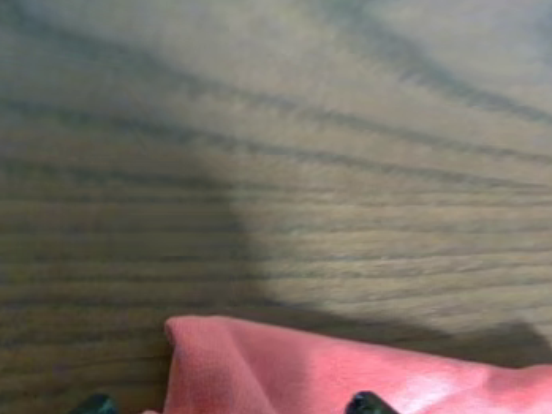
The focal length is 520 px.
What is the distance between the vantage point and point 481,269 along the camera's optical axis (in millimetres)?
161

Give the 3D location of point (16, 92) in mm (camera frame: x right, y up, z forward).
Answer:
(-59, 26, 113)

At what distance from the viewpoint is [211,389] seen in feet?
0.342

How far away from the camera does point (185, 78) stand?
13.2cm

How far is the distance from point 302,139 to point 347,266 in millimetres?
37

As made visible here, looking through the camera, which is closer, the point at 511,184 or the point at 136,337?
the point at 136,337

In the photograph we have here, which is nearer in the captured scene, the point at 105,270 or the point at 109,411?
the point at 109,411

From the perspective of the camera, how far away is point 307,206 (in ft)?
0.458

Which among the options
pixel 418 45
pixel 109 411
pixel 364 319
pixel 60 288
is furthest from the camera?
pixel 418 45

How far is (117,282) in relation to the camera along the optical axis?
0.113 metres

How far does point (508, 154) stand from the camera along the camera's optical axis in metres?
0.178

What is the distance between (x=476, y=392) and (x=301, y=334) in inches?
2.00

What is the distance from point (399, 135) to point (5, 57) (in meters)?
0.109

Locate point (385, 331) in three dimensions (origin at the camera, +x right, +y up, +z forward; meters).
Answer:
(0.029, -0.034, 0.141)

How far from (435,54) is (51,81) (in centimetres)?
11.9

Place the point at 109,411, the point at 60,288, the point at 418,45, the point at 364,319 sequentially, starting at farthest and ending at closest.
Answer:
the point at 418,45
the point at 364,319
the point at 60,288
the point at 109,411

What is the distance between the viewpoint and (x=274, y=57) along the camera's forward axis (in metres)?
0.146

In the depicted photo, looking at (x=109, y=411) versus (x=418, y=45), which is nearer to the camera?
(x=109, y=411)

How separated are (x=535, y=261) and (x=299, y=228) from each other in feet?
0.283

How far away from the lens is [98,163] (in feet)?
0.385

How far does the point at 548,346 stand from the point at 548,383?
2.7 centimetres

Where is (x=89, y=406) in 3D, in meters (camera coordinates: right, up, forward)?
(-0.031, -0.033, 0.081)

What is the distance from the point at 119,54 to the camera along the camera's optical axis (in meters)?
0.126
